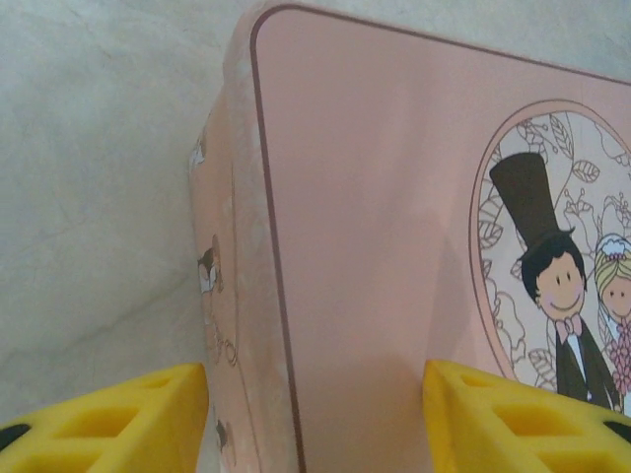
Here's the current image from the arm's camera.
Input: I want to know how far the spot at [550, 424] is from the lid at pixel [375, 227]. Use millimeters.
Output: 58 millimeters
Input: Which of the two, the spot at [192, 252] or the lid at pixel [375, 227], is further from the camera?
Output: The spot at [192, 252]
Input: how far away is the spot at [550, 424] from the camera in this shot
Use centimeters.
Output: 6.8 centimeters
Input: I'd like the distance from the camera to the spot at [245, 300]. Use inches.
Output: 4.2 inches
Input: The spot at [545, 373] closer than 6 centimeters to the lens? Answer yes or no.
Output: No
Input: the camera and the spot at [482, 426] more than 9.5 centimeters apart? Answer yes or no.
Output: No
